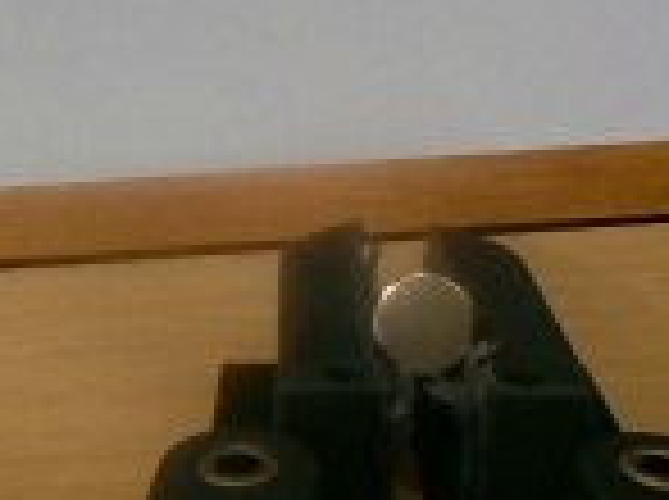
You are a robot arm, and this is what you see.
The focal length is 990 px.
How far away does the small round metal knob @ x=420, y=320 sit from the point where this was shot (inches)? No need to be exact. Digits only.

3

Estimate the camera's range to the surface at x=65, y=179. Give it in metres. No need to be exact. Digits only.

0.29

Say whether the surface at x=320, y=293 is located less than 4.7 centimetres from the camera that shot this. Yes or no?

no

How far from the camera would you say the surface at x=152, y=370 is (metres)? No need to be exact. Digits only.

0.10

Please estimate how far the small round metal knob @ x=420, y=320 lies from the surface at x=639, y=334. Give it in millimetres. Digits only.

30

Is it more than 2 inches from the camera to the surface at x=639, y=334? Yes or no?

yes

